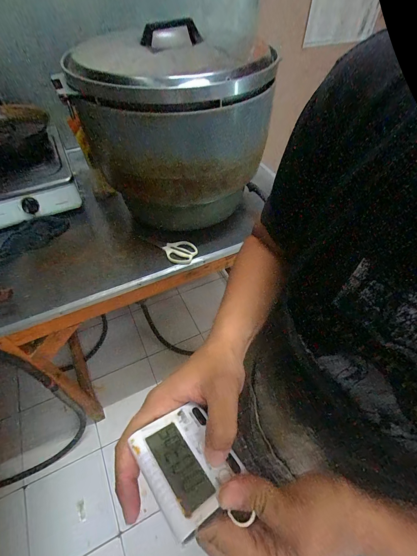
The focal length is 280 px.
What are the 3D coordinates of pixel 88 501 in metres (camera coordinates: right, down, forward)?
(-0.456, 0.850, 1.076)

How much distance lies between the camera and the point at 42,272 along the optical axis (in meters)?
0.766

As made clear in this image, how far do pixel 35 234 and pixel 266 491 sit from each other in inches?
33.38

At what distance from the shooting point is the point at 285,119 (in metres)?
1.518

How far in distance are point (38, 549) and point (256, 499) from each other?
1.299 metres

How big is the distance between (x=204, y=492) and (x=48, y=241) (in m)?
0.805

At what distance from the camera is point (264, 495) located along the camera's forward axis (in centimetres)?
18.4

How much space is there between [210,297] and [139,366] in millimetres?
501

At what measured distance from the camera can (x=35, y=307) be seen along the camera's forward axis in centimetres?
67.2

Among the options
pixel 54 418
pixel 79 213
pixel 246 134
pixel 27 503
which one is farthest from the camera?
pixel 54 418

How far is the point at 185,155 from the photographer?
1.936 ft

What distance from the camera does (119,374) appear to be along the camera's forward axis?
4.521 ft

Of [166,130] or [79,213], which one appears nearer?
[166,130]

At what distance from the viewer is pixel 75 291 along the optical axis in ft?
2.395

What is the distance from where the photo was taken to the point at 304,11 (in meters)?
1.264

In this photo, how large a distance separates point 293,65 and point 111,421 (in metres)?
1.909

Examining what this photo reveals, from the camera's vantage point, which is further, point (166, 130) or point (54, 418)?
point (54, 418)

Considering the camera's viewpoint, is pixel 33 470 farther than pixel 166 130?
Yes

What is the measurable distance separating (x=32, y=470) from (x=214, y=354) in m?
1.316

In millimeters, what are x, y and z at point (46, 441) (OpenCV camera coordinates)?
(-690, 699, 1205)

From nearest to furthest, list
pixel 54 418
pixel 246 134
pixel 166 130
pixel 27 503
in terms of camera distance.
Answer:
pixel 166 130, pixel 246 134, pixel 27 503, pixel 54 418

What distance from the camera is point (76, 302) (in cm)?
68.0

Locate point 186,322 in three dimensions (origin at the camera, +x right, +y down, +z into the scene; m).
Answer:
(-0.115, 0.235, 1.492)
